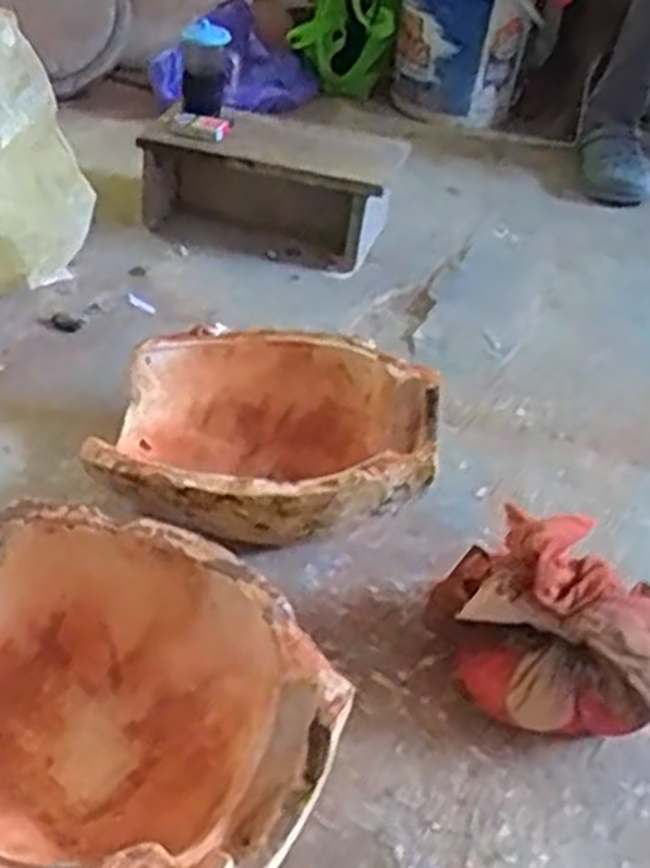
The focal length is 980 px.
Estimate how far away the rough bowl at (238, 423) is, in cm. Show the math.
Edges: (84, 441), (437, 459)
Actual size ~ 37.1 cm
Size in the image = sqrt((437 - 84)**2 + (459 - 441)**2) = 353 px
Distance from the camera = focal length * actual size / size in the image = 980 * 37.1 / 353 = 103.0 cm
